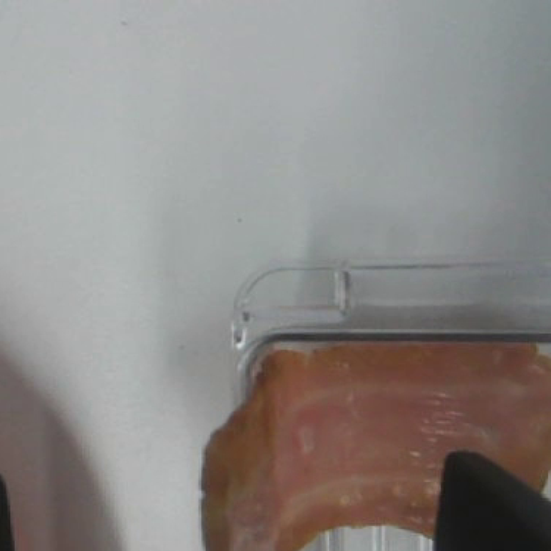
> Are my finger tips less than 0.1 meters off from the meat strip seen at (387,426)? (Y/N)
Y.
